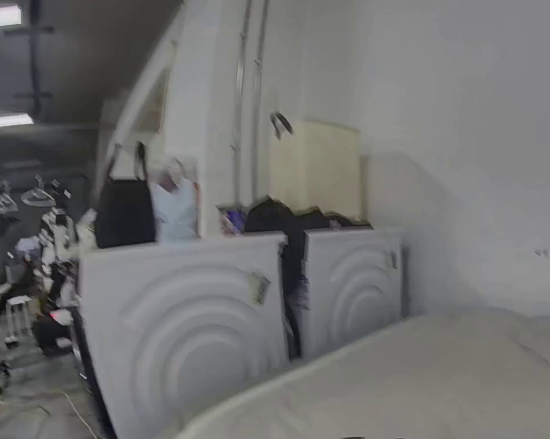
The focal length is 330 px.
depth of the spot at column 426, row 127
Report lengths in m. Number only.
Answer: 1.42
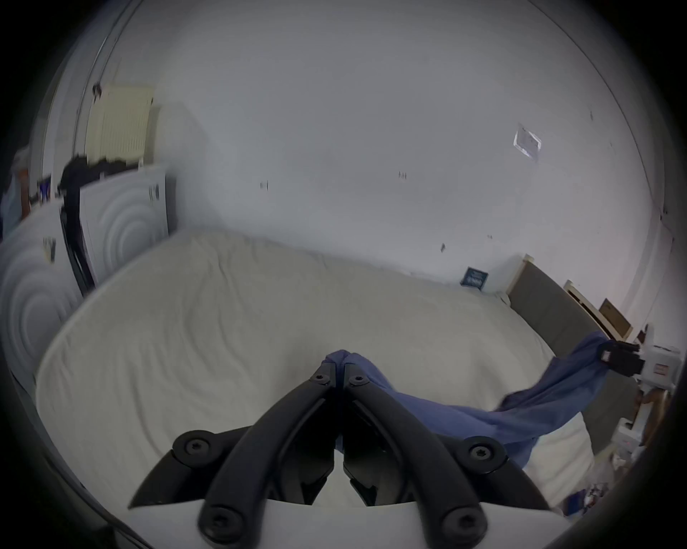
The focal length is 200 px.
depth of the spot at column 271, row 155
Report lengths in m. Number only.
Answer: 0.84
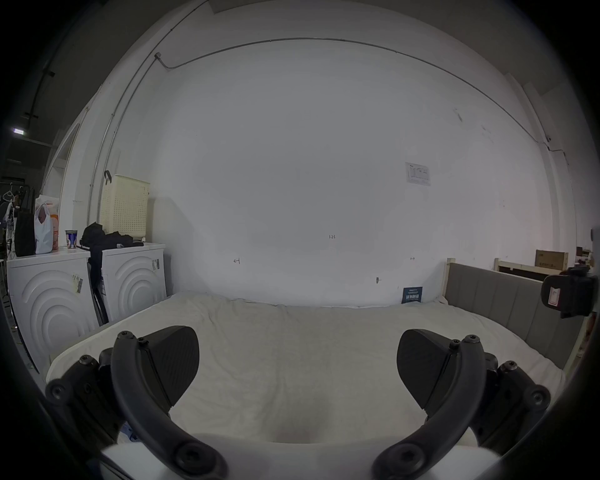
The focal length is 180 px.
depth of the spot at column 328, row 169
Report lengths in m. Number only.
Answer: 1.15
